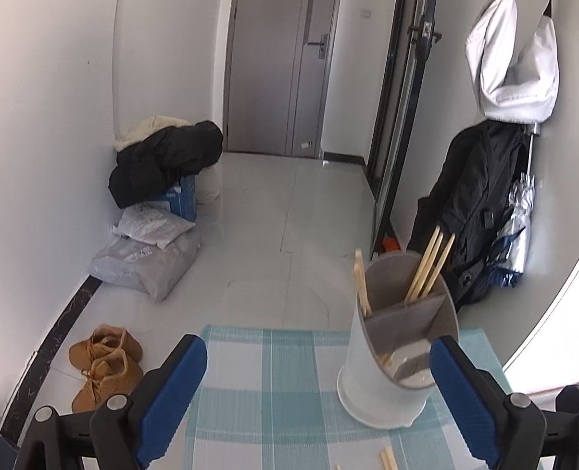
Operator: Locate a teal-and-white checked woven cloth with one point.
Robot: (270, 414)
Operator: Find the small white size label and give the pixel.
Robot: No small white size label in view.
